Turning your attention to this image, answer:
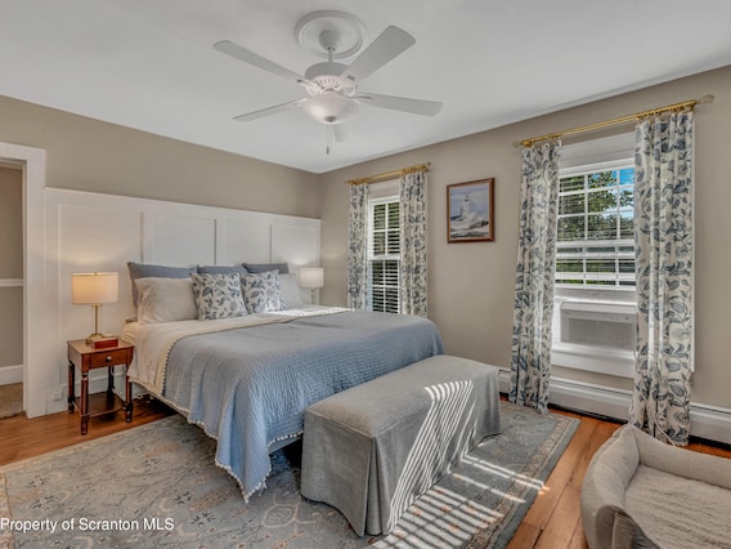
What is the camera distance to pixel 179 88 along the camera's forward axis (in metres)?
2.79

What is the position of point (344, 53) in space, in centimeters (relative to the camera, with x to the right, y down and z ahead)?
(-13, -136, 229)

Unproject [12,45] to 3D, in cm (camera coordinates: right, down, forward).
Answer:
(-218, -141, 226)

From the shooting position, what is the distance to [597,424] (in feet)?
9.67

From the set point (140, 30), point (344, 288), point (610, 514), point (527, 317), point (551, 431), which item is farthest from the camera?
point (344, 288)

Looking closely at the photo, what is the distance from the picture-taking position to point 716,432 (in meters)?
2.61

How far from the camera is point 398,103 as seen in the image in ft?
7.43

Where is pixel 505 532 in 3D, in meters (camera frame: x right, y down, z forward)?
(0.66, 1.21, 1.76)

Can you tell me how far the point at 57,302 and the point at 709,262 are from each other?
5.05 metres

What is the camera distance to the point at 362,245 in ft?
15.6

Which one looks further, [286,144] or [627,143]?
[286,144]

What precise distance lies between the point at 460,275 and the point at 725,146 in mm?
2183

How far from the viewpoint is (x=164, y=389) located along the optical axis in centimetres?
253

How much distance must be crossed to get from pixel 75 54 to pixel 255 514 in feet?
9.72

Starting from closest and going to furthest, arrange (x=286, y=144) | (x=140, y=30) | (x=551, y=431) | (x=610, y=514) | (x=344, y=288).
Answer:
(x=610, y=514) < (x=140, y=30) < (x=551, y=431) < (x=286, y=144) < (x=344, y=288)

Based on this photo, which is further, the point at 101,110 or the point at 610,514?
the point at 101,110

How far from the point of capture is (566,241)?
327cm

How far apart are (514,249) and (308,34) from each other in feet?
8.25

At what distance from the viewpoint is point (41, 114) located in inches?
121

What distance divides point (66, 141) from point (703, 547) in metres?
4.71

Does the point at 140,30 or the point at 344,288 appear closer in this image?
the point at 140,30

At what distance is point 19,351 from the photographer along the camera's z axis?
12.6 ft

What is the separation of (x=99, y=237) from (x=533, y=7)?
3.71 metres
